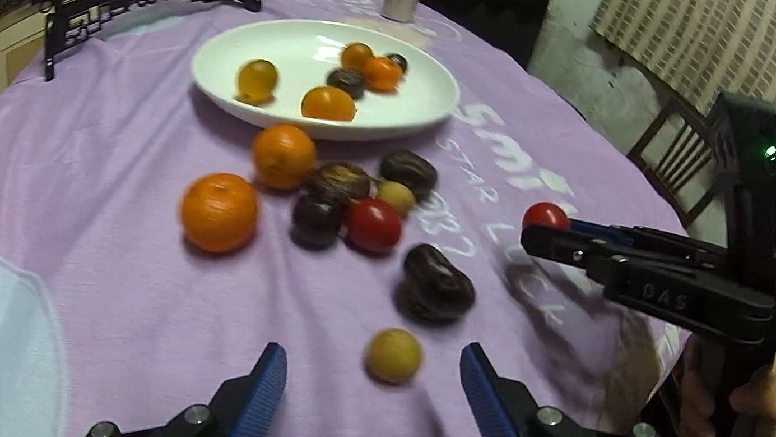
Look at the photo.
The direct distance between the orange at 218,210 and the red tomato at 373,223 works out to 3.2 inches.
The real-world distance between the purple cloth at 80,322 and the small tan-yellow round fruit at 395,354 is approximately 6.2 inches.
The red tomato at 373,223 measures 1.2 inches across.
Seen from the camera, the red tomato at 373,223 lies at a depth of 7.3 inches.
In this photo, of the purple cloth and the white plate, the one closer to the camera is the purple cloth.
